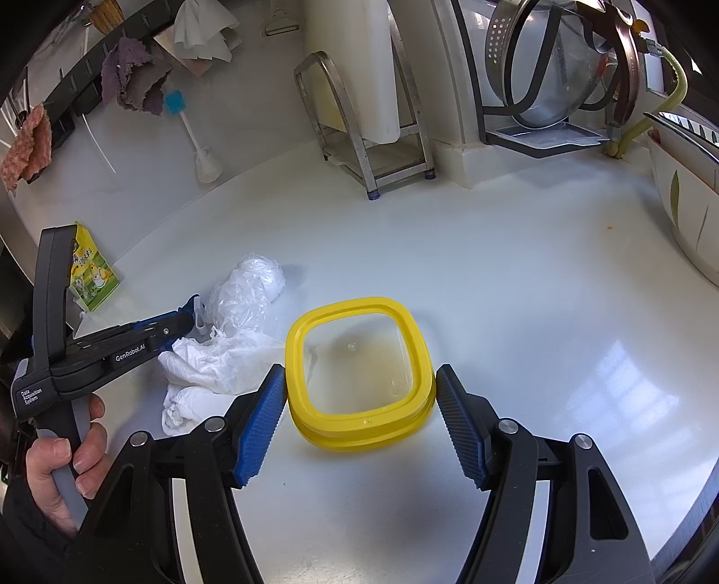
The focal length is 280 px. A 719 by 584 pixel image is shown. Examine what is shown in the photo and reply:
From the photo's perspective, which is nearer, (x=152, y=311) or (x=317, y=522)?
(x=317, y=522)

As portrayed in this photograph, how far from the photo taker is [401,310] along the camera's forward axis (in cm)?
12.5

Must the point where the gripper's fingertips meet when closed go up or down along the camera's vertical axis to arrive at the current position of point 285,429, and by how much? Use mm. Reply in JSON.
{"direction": "down", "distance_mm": 31}

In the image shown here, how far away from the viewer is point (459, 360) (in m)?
0.14

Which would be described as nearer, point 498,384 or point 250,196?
point 498,384

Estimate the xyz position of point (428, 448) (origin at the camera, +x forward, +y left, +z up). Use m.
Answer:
(0.112, -0.031, -0.065)

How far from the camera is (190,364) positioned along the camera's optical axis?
5.57 inches

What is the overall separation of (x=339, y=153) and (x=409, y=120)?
0.481ft

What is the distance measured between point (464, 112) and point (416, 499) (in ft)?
0.97

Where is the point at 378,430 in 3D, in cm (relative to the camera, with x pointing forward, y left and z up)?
(9.9, -0.7, -4.8)

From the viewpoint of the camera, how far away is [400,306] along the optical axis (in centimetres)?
12.6

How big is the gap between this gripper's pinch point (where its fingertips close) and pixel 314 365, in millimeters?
42

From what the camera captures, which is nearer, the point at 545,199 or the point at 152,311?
the point at 545,199

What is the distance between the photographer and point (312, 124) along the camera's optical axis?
37.2 centimetres

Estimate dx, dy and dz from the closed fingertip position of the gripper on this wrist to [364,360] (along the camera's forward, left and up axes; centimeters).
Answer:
(2.4, -0.1, 0.6)

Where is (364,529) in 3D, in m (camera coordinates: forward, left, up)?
(0.093, -0.001, -0.099)

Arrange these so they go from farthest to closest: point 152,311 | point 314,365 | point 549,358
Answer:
point 152,311
point 314,365
point 549,358

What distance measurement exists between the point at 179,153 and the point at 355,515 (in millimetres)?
513

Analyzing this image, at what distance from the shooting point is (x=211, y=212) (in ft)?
1.34

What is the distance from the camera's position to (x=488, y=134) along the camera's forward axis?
208 mm

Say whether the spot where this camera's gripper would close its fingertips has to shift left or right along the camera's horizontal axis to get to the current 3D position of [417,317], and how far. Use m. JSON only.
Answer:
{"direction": "right", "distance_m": 0.032}

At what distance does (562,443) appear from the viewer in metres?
0.07

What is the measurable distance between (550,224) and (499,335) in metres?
0.12

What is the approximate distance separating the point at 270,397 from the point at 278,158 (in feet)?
1.41

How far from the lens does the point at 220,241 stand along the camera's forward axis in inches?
12.73

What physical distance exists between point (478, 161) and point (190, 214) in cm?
45.0

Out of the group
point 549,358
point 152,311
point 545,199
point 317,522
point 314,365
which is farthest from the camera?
point 152,311
